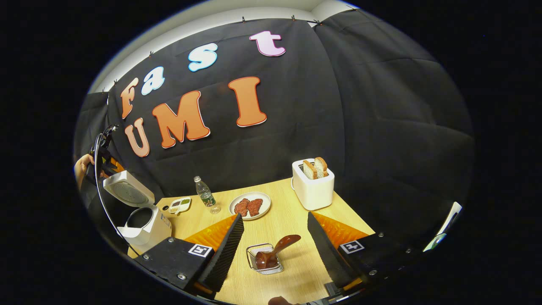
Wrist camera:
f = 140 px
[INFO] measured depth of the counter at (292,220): 0.443 m.
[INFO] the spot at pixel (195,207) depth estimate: 0.609 m.
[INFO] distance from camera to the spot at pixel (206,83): 0.562 m.
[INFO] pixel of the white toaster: (313,184)
